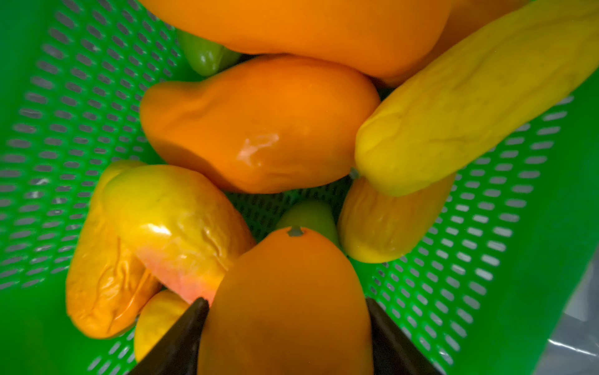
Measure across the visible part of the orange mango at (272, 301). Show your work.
Physical size ≈ 5.7 cm
Edge pixels: (214, 301), (365, 301)
Size in the image = 365 − 214 = 151 px
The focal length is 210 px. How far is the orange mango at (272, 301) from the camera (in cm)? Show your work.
Depth = focal length × physical size / size in the image = 210 × 5.7 / 151 = 7.9 cm
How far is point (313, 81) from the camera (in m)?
0.104
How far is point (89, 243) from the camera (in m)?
0.125
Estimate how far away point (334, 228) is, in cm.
14.4
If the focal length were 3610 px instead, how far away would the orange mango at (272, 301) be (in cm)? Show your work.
Depth = focal length × physical size / size in the image = 3610 × 5.7 / 151 = 136.3 cm
